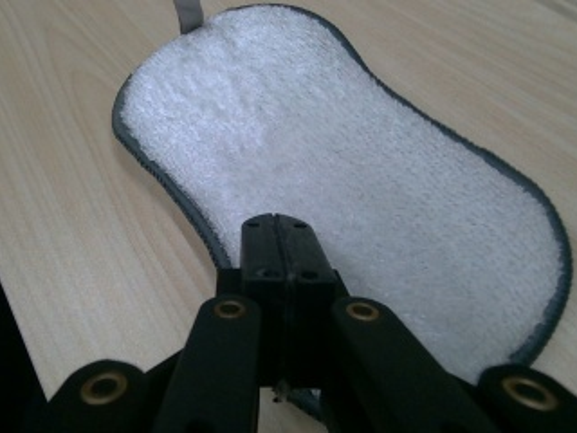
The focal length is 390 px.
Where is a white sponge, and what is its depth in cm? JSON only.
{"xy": [258, 119], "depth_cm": 13.9}
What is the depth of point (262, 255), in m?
0.08
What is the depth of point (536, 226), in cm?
11.1
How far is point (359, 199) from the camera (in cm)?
12.4
